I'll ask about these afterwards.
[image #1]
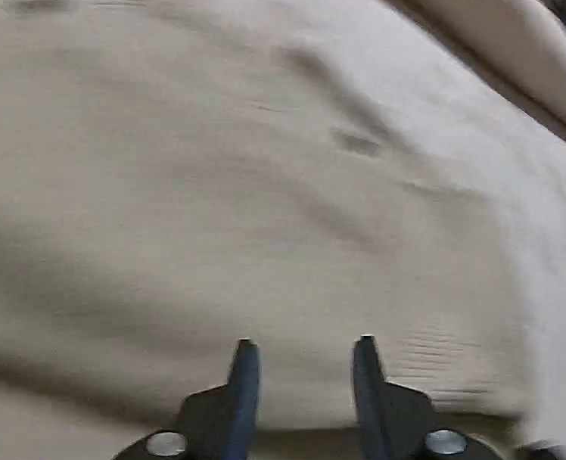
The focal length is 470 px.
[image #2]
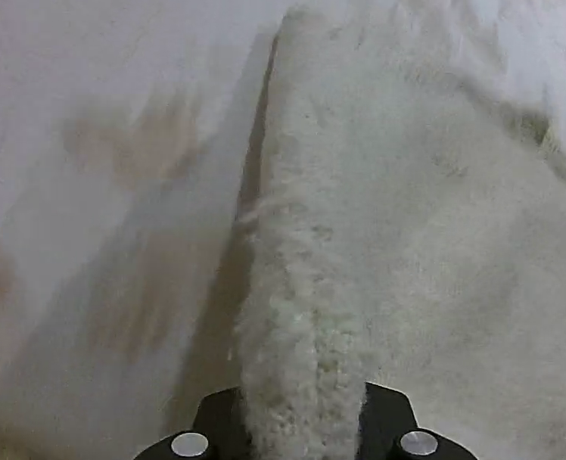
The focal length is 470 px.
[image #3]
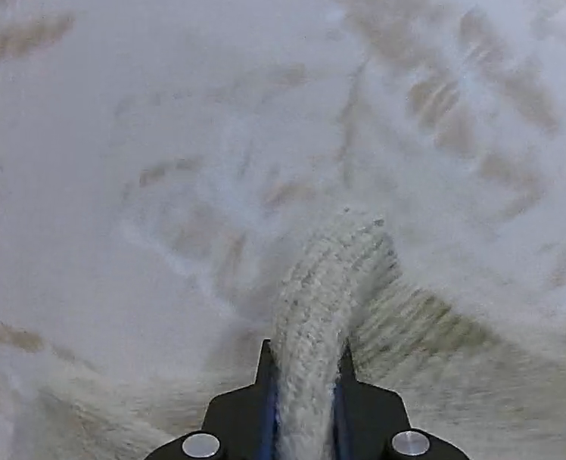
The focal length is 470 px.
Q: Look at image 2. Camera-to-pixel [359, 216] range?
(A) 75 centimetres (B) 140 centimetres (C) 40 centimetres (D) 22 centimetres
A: D
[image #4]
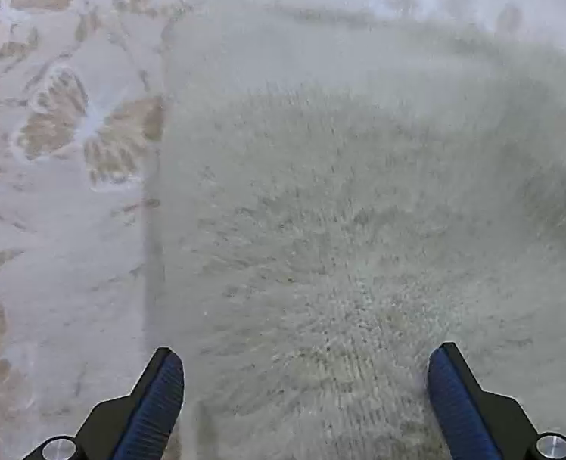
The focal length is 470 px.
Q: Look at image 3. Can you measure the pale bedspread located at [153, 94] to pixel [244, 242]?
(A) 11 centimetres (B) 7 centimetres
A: B
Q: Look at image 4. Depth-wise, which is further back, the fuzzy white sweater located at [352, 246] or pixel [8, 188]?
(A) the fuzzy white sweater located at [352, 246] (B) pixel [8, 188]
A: B
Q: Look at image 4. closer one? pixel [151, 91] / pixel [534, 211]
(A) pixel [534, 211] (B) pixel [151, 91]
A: A
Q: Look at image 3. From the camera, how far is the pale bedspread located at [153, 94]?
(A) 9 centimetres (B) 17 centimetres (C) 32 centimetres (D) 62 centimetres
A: B
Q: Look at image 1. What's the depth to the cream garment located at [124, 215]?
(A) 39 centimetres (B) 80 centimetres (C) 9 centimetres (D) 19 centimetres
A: D
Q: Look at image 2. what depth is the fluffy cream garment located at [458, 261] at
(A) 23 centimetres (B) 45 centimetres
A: A
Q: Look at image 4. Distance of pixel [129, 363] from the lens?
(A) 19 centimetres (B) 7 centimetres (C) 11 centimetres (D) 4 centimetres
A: A
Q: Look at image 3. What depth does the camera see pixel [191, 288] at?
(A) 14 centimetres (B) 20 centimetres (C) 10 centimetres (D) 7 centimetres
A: A
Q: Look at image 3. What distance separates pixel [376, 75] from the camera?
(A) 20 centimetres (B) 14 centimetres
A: A
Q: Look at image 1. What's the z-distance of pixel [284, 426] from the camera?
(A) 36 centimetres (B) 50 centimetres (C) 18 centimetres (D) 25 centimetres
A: C
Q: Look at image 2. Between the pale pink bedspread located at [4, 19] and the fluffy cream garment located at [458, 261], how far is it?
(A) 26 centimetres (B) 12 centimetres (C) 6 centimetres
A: A
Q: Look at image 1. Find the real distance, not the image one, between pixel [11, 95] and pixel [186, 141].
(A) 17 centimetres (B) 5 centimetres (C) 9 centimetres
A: C
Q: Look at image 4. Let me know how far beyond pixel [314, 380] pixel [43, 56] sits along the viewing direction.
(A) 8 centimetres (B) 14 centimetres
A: B
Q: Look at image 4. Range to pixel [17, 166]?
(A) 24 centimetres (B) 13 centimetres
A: A
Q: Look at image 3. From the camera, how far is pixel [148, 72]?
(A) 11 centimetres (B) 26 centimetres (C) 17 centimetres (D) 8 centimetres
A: C
